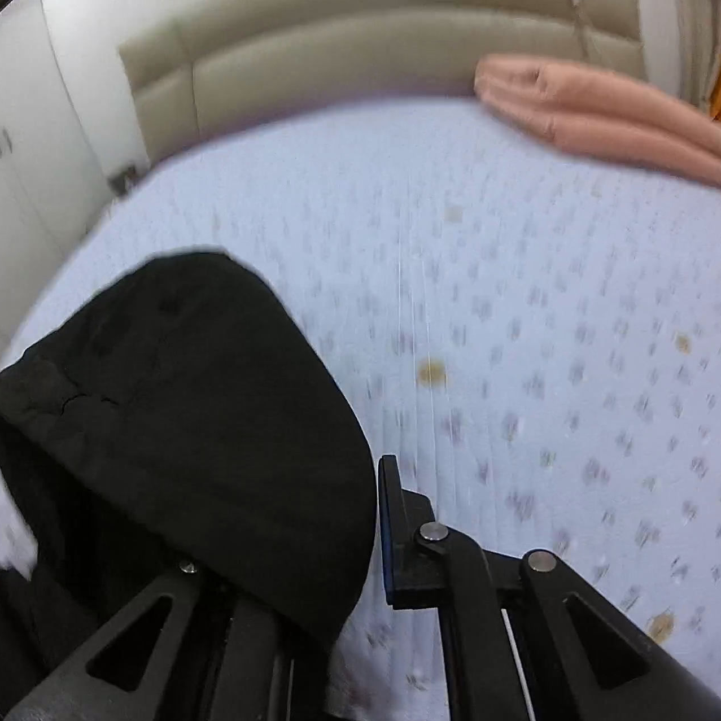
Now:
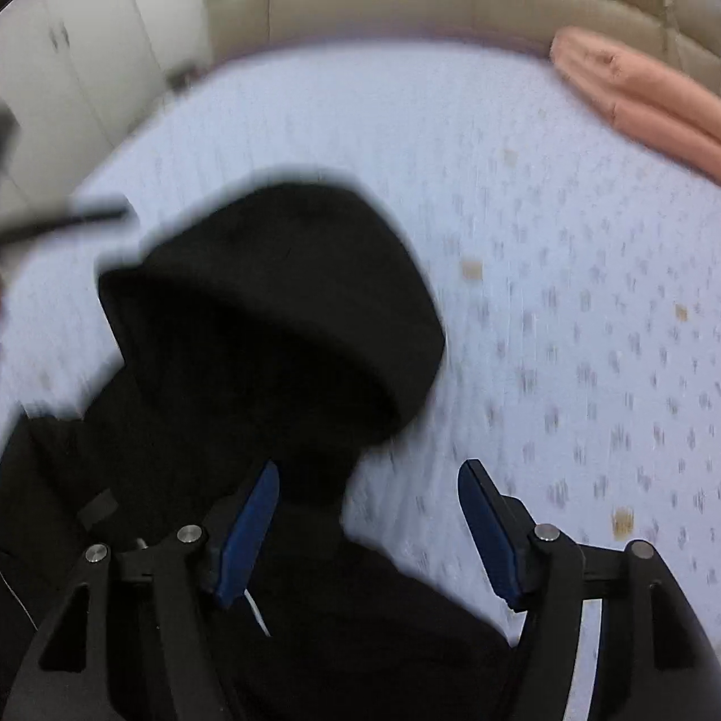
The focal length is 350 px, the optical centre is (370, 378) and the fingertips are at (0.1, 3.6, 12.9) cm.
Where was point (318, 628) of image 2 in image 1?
out of view
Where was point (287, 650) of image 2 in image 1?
out of view
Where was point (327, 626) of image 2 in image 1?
out of view
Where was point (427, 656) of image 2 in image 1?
out of view
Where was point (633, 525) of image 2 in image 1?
[674, 624]
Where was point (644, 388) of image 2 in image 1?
[664, 459]
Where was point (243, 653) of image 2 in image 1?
out of view
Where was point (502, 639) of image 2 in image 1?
out of view
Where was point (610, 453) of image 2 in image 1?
[638, 558]
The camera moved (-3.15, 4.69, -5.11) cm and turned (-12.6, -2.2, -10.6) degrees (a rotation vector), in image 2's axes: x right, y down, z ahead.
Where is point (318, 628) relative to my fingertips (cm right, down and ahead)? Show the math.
Same point in image 1: out of view, so can't triangulate
Depth by eye ≈ 16.6 cm
Right of the camera ≈ -3.1 cm
Down from the camera ≈ 14.8 cm
Offset = (right, down, depth) - fingertips = (-3.1, 14.8, 16.6) - (0.1, 3.6, 12.9) = (-3.2, 11.2, 3.7) cm
Between the fingers? no
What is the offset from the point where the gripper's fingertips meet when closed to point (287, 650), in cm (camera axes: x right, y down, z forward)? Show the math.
Same point in image 1: out of view, so can't triangulate
Depth by eye ≈ 16.1 cm
Right of the camera ≈ -5.1 cm
Down from the camera ≈ 16.6 cm
Offset = (right, down, depth) - fingertips = (-5.1, 16.6, 16.1) - (0.1, 3.6, 12.9) = (-5.2, 13.0, 3.2) cm
Between the fingers? no
